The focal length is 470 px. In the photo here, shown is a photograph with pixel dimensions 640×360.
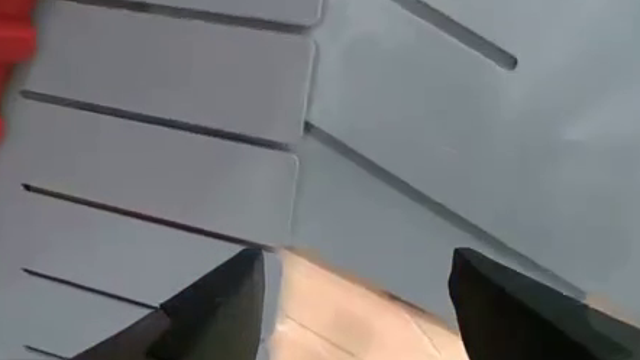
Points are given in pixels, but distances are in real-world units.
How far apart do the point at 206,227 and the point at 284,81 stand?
0.166ft

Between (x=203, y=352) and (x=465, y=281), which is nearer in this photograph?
(x=203, y=352)

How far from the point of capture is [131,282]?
153 mm

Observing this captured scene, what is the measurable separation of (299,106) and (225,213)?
0.039m

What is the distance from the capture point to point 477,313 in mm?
91

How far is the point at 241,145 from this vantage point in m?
0.137

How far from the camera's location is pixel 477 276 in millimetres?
92

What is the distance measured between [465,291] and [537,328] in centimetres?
2.5

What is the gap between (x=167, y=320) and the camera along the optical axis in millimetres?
70

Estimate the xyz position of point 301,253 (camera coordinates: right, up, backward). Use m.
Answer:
(-0.005, -0.022, -0.140)

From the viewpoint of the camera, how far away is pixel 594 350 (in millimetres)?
62

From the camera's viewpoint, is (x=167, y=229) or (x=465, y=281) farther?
(x=167, y=229)

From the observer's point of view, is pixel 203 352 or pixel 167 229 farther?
pixel 167 229

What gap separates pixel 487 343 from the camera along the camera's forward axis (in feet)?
0.288

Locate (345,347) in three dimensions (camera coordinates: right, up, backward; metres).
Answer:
(0.008, -0.051, -0.143)

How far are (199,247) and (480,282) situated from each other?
8.8 centimetres

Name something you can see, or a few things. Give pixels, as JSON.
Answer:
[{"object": "grey slotted mat", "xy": [180, 70]}]

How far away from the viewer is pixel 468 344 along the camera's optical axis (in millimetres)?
96
